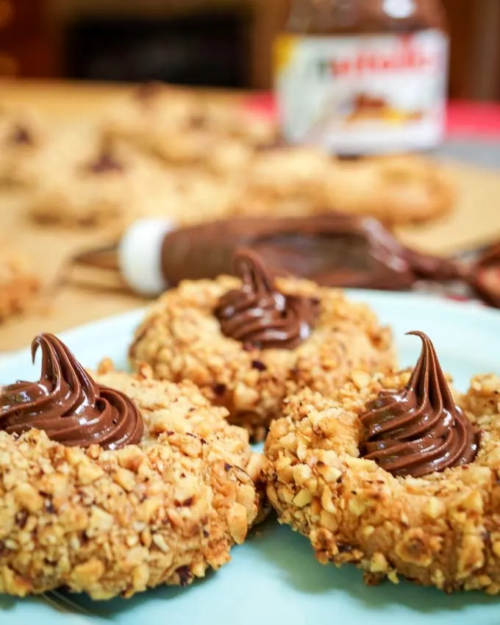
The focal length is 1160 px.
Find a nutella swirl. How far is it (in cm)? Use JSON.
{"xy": [419, 423], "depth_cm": 20.8}
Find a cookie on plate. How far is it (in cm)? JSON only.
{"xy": [259, 340], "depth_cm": 24.2}
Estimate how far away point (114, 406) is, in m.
0.212
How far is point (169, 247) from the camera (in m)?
0.304
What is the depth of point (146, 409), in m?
0.217
